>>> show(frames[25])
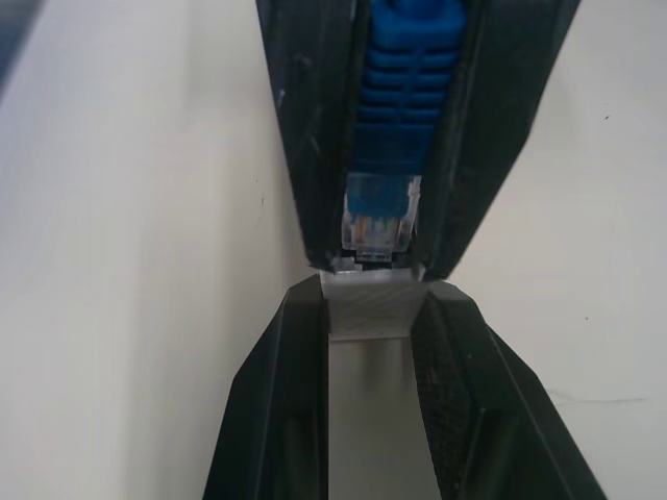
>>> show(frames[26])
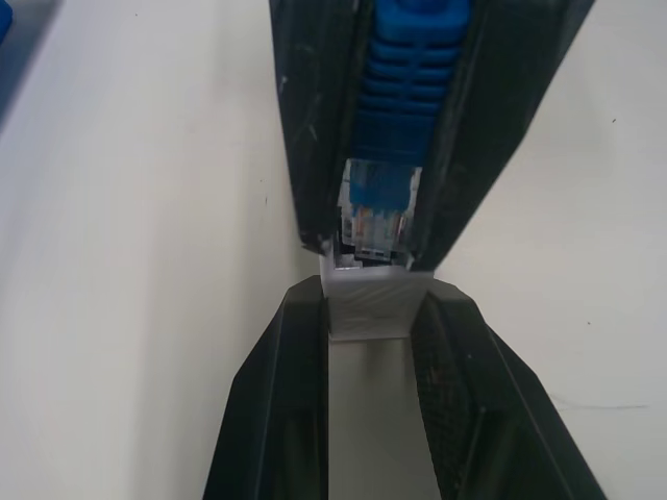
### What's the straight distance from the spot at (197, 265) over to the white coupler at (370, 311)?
I get 5.1cm.

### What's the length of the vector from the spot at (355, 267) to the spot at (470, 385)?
2.9cm or so.

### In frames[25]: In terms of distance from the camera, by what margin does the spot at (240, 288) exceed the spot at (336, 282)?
The spot at (240, 288) sits 3.0cm further back.

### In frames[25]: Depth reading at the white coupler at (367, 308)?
Roughly 8.3cm.

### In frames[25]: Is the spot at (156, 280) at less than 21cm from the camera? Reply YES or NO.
YES

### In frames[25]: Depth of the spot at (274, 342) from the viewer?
7.0cm.

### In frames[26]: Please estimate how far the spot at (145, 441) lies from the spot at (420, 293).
That's roughly 7.1cm.

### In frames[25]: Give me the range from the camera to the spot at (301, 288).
8.5cm or so.

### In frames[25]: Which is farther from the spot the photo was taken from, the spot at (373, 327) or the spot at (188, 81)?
The spot at (188, 81) sits farther back.

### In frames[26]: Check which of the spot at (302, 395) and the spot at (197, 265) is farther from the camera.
The spot at (197, 265) is farther.

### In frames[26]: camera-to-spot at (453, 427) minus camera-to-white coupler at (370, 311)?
Just about -2.2cm.

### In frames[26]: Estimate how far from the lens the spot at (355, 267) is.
Depth: 7.8cm.

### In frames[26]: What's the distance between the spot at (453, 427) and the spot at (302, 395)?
Around 2.5cm.

